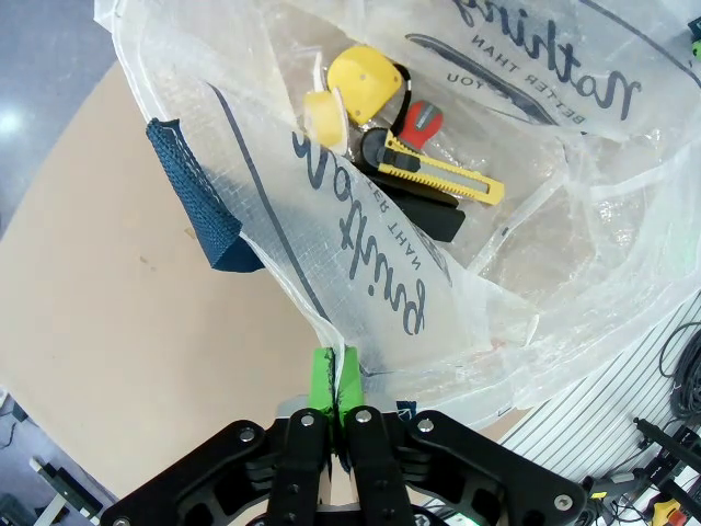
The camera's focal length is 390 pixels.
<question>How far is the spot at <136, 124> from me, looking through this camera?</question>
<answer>about 33.1 centimeters</answer>
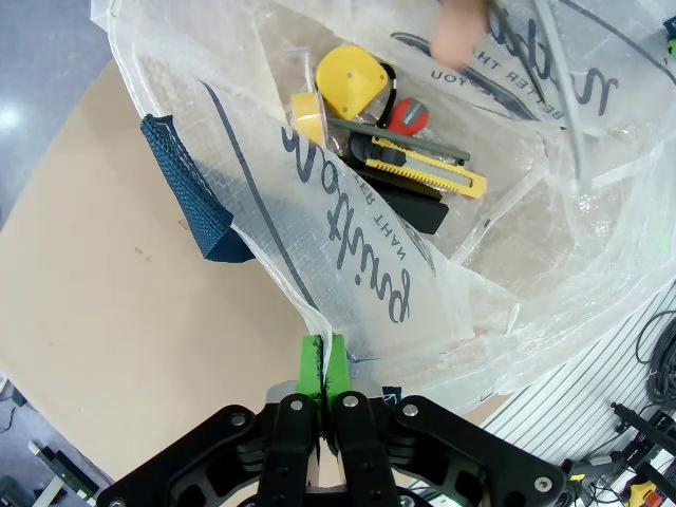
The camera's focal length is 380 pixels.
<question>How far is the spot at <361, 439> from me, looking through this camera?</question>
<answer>about 9.0 centimeters</answer>
